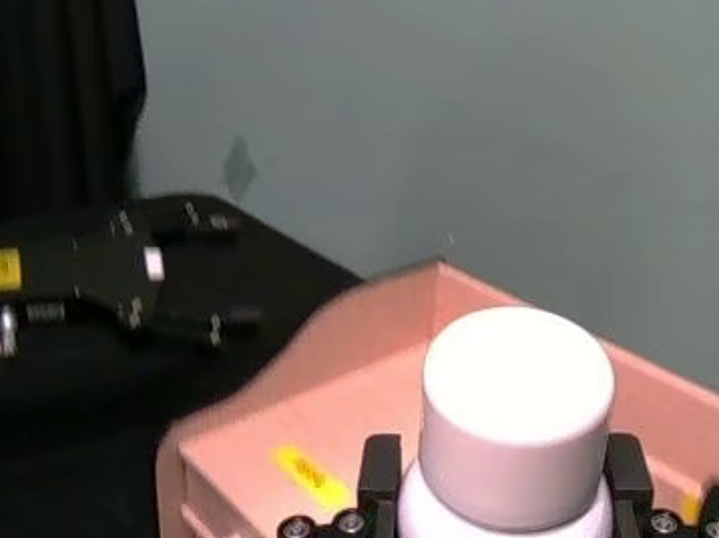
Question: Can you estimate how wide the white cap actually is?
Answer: 1.2 in

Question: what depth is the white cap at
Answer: 5.3 in

